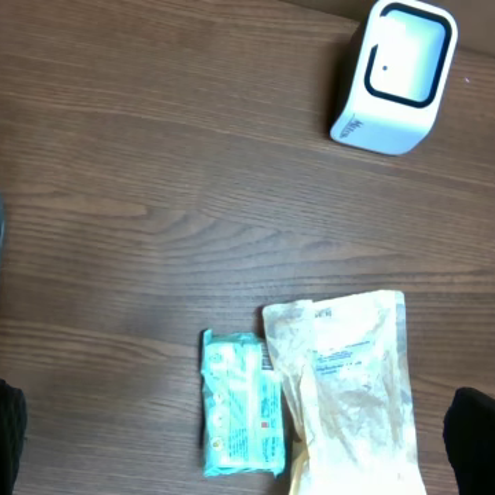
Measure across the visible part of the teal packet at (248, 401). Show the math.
True span ≈ 6.9 cm
Opposite edges: (203, 403), (280, 401)
Span in pixels = √((280 − 203)² + (403 − 401)²) = 77 px
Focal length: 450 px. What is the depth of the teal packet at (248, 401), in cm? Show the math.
Distance = focal length × true span / span in pixels = 450 × 6.9 / 77 = 40.3 cm
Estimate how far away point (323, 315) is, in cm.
42.3
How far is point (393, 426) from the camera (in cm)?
40.5
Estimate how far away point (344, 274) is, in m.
0.454
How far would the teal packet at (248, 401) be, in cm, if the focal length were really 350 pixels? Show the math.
Distance = focal length × true span / span in pixels = 350 × 6.9 / 77 = 31.4 cm
